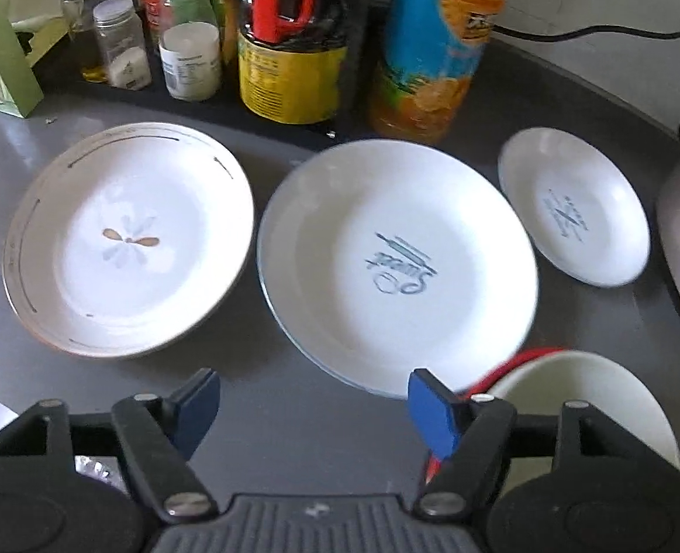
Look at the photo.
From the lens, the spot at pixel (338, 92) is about 12.1 in away.
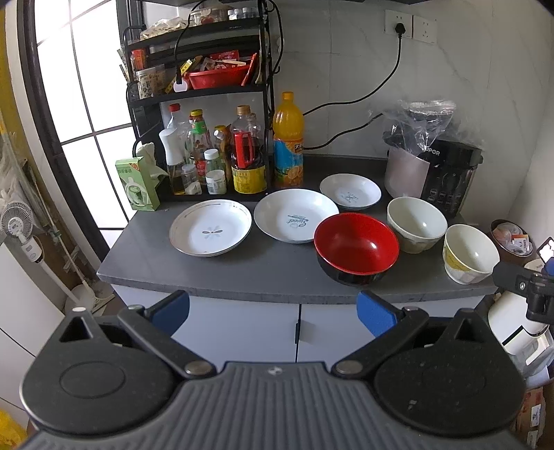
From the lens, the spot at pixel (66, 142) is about 33.5 in away.
